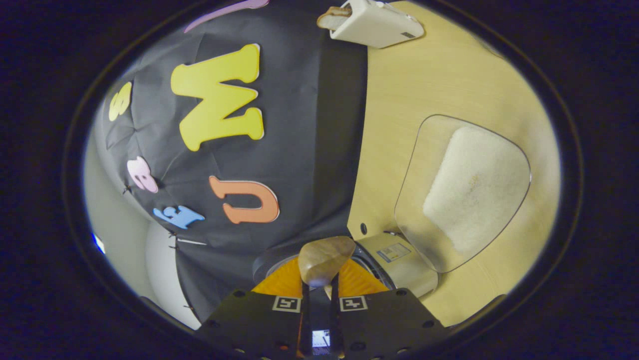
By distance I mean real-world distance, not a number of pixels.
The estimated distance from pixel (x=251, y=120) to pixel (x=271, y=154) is 16.0 centimetres.
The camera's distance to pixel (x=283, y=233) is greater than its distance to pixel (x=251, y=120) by 48.4 centimetres.
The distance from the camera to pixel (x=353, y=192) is 81.0 centimetres.
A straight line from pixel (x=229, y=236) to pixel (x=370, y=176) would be 84.6 centimetres long.
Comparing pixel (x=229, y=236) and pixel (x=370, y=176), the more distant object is pixel (x=229, y=236).
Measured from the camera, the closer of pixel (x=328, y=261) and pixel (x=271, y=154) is pixel (x=328, y=261).
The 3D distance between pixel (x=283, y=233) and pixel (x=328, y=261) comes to 87.4 centimetres.
